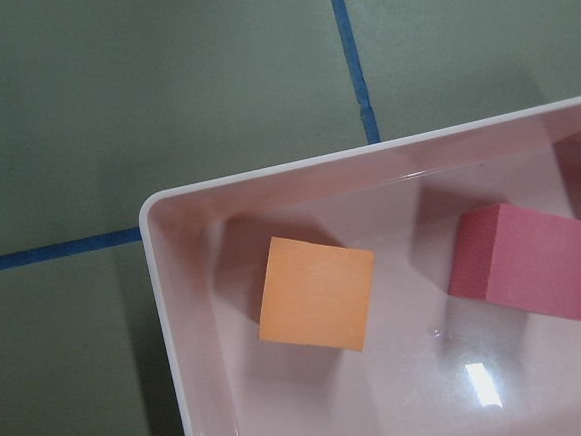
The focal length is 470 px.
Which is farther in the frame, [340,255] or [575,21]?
[575,21]

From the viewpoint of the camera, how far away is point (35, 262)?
0.338 m

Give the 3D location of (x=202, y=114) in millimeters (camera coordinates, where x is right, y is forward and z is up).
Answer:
(-66, 352, 78)

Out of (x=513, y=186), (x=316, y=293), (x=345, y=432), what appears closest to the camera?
(x=316, y=293)

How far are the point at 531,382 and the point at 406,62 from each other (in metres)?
0.255

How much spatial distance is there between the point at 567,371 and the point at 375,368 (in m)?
0.142

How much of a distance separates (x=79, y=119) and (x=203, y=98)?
0.093m

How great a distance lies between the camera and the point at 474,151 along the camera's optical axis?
0.311 metres

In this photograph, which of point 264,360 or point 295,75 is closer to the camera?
point 264,360

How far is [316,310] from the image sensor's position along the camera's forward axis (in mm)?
279

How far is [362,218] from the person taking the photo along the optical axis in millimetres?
345

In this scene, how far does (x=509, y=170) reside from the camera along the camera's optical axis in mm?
352

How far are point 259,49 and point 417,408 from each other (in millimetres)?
289

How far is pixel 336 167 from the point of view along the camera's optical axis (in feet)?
0.869

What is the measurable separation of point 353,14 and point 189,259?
22.5 cm

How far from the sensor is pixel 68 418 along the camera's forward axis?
1.075 feet

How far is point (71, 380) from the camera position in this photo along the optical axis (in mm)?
330

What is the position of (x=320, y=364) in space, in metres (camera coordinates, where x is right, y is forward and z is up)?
(0.022, 0.334, -0.104)

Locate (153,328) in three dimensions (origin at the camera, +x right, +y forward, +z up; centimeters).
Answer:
(-9.7, 33.5, -7.9)

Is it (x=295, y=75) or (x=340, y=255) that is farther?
(x=295, y=75)

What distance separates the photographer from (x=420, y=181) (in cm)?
34.9

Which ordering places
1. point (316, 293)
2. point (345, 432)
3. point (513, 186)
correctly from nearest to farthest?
1. point (316, 293)
2. point (345, 432)
3. point (513, 186)

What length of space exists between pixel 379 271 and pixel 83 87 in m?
0.259
